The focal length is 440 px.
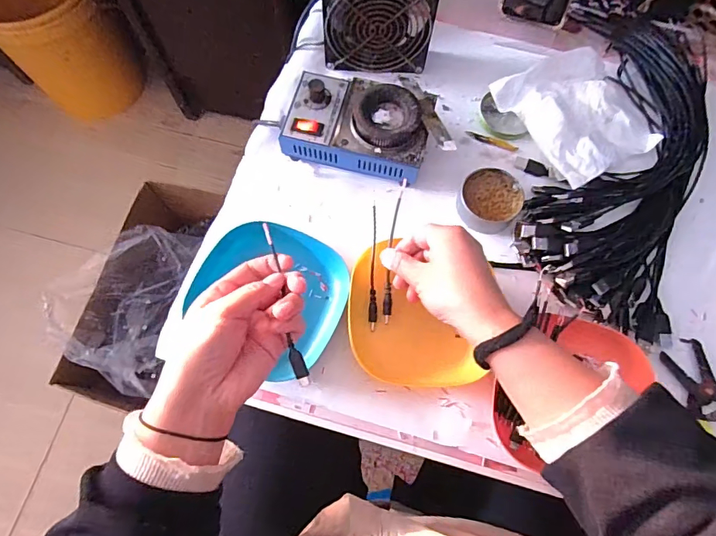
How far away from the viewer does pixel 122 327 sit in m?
0.729

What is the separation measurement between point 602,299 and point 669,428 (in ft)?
0.599

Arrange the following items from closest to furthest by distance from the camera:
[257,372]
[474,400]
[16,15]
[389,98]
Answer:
[257,372] → [474,400] → [389,98] → [16,15]

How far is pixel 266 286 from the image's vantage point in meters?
0.343

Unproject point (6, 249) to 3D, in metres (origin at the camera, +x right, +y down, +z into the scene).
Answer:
(-0.835, -0.044, 1.053)

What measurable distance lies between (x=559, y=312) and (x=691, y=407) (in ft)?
0.498

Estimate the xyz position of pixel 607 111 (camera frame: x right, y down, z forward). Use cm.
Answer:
(28.2, -17.7, 50.3)

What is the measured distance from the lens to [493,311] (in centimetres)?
32.5

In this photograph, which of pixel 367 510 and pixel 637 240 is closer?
pixel 367 510

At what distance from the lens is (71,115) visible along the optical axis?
1.107m

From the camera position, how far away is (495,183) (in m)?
0.468

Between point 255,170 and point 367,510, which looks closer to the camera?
point 367,510

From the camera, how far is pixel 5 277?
3.325ft

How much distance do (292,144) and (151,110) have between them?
0.885m

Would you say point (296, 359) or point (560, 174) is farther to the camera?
point (560, 174)

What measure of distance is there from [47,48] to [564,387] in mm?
1158

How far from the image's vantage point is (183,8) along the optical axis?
32.60 inches

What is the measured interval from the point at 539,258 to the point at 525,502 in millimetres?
261

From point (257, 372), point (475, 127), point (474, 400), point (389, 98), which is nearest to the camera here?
point (257, 372)

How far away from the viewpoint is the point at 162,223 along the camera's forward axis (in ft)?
2.683

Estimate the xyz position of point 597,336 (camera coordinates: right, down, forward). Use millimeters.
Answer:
(225, 64, 417)

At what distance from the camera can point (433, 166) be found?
0.497m

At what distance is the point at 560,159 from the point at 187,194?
0.675m
